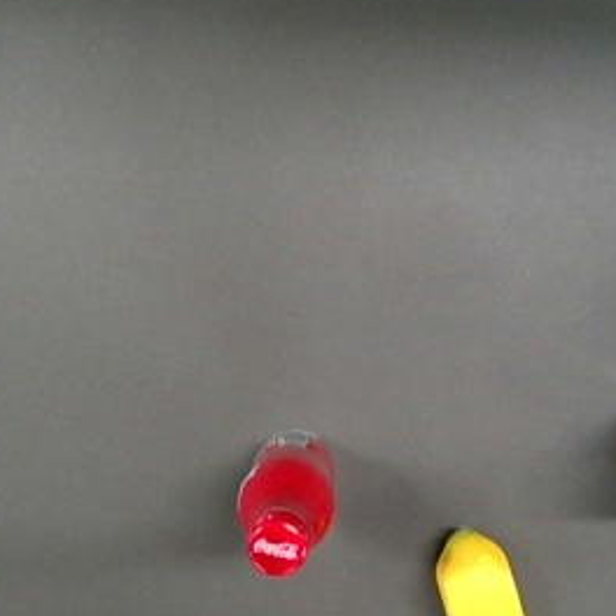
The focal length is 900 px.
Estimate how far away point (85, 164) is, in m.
0.568
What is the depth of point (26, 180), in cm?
56.9
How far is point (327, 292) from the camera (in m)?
0.576
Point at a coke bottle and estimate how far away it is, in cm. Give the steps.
Location: (288, 498)
Edge pixels: (239, 504), (334, 504)
Size in pixels = 334 - 239 = 95 px
Physical size ~ 5.1 cm
Depth = focal length * physical size / size in pixels = 900 * 5.1 / 95 = 48.3 cm
